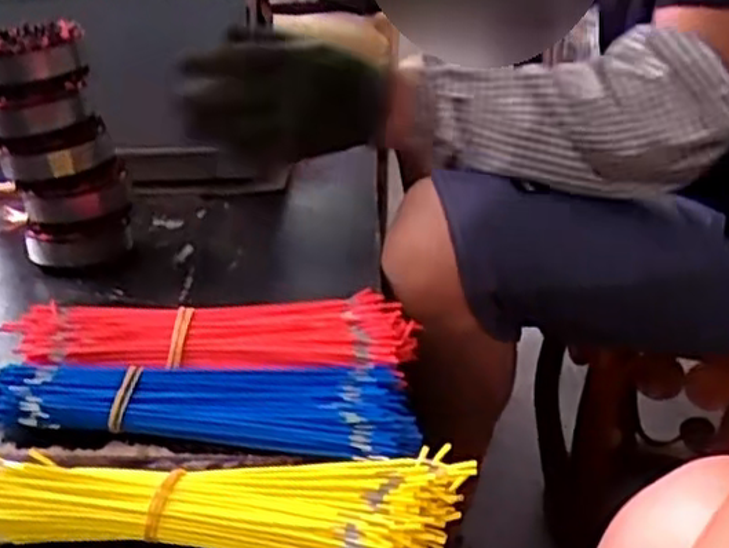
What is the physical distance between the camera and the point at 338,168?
0.857 metres

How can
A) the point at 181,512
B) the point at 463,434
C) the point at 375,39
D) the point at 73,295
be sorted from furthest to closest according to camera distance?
the point at 375,39
the point at 463,434
the point at 73,295
the point at 181,512

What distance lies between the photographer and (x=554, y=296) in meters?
0.728

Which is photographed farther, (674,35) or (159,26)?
(159,26)

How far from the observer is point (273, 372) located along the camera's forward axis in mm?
524

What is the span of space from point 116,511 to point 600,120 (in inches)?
18.90

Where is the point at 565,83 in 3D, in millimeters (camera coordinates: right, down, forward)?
(159, -151, 703)

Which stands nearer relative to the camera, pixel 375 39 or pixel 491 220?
pixel 491 220

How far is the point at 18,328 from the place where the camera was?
567 millimetres

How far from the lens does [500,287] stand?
2.280 feet

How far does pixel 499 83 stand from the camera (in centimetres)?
70.5

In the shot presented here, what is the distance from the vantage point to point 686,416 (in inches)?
50.17

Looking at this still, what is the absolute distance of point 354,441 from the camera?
0.479m

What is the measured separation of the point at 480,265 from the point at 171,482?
0.346m

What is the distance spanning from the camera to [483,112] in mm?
706

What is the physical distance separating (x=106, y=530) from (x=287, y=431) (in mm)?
114

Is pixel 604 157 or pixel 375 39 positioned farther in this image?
pixel 375 39

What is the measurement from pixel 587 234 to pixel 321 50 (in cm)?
25.8

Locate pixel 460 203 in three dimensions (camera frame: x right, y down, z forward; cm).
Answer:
(7.6, -5.6, 69.1)

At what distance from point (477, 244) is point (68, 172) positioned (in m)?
0.326

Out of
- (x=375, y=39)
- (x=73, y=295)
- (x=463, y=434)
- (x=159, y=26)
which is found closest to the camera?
(x=73, y=295)

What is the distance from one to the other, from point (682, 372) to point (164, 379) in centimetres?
66.3

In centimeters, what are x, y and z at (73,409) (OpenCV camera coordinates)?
(-16.6, 7.8, 49.2)
